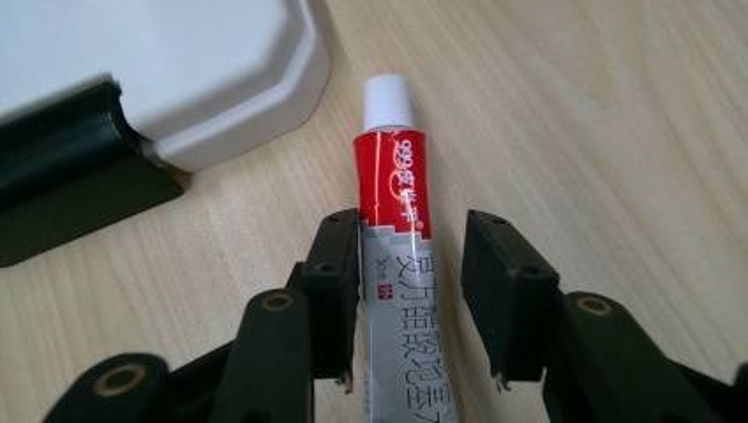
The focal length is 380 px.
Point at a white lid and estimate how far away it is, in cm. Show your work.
Position in the image: (388, 111)
Edges: (365, 103), (407, 100)
Apparent span = √((407 - 365)² + (103 - 100)²) = 42 px
Actual span ≈ 1.2 cm
Depth = focal length × actual span / apparent span = 380 × 1.2 / 42 = 10.9 cm
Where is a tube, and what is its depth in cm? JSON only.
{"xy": [408, 392], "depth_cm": 9.6}
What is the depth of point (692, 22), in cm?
12.6
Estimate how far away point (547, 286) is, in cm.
6.6
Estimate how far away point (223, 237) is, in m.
0.122
